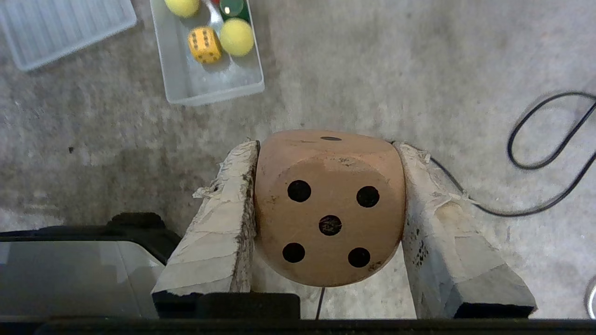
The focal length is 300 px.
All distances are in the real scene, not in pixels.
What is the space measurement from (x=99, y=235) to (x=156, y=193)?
25.6 centimetres

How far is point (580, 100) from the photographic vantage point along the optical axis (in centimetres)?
56.5

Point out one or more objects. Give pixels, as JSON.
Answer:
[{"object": "beige die", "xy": [328, 210]}]

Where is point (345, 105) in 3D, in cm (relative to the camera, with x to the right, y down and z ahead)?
(9.3, -12.6, 58.9)

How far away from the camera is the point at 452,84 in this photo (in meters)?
0.577

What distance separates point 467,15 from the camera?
57.8 cm

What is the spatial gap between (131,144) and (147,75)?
5.76 inches

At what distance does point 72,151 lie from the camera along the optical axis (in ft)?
2.046

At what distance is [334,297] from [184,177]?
0.380 m

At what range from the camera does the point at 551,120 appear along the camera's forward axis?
22.31 inches

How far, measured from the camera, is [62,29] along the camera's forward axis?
0.628 metres

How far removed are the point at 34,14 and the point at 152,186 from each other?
1.458 ft

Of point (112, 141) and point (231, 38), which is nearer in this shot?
point (231, 38)

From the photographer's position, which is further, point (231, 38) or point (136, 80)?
point (136, 80)

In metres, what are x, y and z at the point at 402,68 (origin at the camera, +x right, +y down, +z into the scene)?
(0.204, -0.198, 0.583)

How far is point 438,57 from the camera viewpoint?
57.9 cm

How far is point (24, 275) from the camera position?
0.367 meters
